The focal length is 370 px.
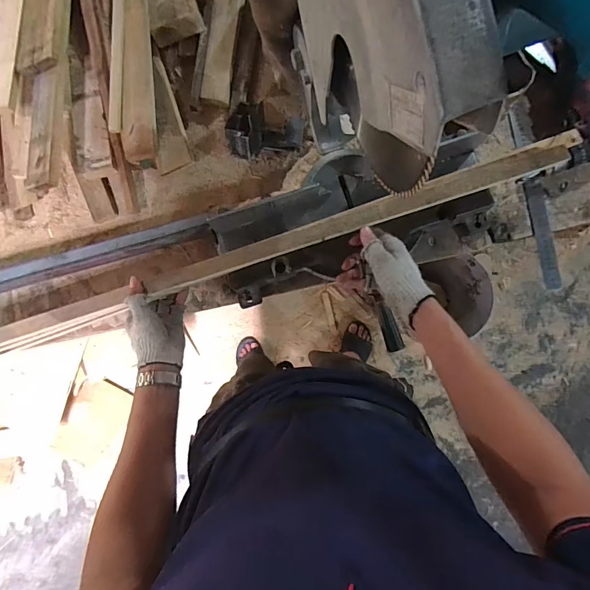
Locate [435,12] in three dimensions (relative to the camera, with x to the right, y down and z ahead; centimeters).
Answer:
(8.1, -16.2, 21.4)

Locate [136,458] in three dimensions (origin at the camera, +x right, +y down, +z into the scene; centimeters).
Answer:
(-19.1, 19.8, 45.1)

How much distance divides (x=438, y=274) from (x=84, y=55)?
116.2cm

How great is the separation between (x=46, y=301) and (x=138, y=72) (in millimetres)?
422

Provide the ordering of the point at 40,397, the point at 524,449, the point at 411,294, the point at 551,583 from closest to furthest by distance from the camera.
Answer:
the point at 551,583 < the point at 524,449 < the point at 411,294 < the point at 40,397

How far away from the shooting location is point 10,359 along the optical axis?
4.123ft

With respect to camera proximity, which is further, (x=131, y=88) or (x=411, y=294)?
(x=131, y=88)

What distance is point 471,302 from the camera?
47.32 inches

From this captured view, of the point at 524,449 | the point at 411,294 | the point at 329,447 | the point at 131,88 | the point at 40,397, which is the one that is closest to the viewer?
the point at 329,447

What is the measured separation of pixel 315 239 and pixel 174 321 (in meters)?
0.25

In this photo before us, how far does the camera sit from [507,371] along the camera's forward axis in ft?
4.49

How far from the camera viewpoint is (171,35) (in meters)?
0.64

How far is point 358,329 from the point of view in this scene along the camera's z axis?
137.6cm

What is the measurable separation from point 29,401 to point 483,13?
159.2 cm

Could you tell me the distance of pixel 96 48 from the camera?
60.9 cm

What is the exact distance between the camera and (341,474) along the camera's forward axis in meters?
0.30

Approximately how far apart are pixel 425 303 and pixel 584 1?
33.8 centimetres

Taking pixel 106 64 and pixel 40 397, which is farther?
pixel 40 397

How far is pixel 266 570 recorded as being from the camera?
0.794ft

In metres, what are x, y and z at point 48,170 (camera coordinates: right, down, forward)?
(-0.355, -0.180, 0.537)

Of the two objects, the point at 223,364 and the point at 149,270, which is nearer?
the point at 149,270

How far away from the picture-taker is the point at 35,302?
0.67 metres

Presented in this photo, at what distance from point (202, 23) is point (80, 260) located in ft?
1.49
